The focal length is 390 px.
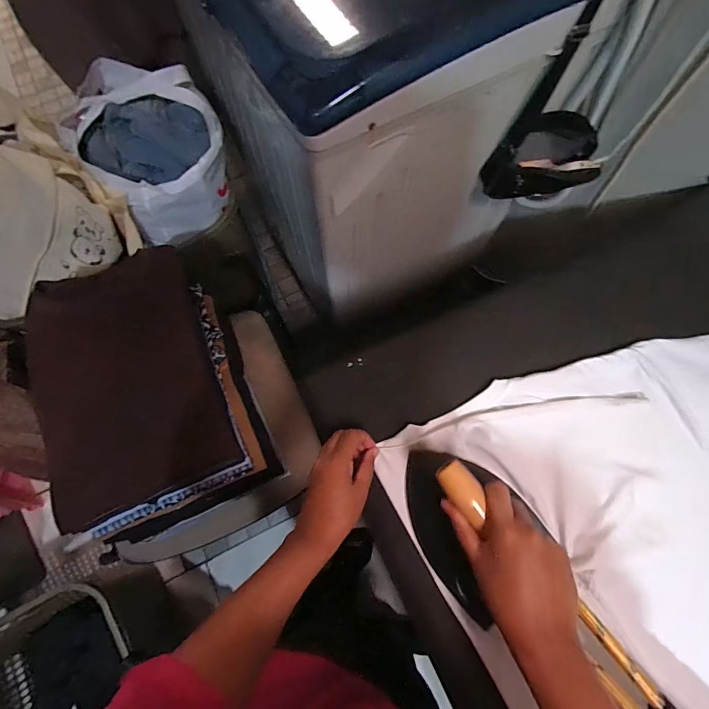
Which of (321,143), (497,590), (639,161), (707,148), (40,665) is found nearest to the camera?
(497,590)

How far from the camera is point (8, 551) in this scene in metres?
1.18

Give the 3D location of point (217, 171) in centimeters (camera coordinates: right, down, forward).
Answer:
(-26.4, -35.3, 75.6)

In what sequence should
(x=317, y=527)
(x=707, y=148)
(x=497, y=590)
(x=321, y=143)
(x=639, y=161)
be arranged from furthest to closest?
(x=639, y=161), (x=707, y=148), (x=321, y=143), (x=317, y=527), (x=497, y=590)

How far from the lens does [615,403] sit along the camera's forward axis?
496mm

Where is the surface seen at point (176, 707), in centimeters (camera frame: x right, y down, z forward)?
(-13.5, 26.9, 29.9)

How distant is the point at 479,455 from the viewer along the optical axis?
0.48m

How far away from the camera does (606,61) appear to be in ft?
1.90

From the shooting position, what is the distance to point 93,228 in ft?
2.19

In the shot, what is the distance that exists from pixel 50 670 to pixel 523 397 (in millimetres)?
1490

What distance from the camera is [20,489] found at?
110.7cm

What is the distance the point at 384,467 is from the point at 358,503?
0.202ft

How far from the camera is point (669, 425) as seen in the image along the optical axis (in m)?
0.48

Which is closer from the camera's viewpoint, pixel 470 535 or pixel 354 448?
pixel 470 535

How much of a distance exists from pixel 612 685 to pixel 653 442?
26.7 centimetres

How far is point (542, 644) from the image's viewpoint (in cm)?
31.3

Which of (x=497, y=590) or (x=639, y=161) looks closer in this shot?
(x=497, y=590)

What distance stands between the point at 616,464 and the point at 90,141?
3.152 ft

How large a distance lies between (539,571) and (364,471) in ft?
0.64

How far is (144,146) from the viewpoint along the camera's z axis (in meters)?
0.68

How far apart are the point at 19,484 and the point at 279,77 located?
1263 mm

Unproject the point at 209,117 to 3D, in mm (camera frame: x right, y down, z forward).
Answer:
(-258, -421, 697)

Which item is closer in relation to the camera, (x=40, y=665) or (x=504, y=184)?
(x=504, y=184)
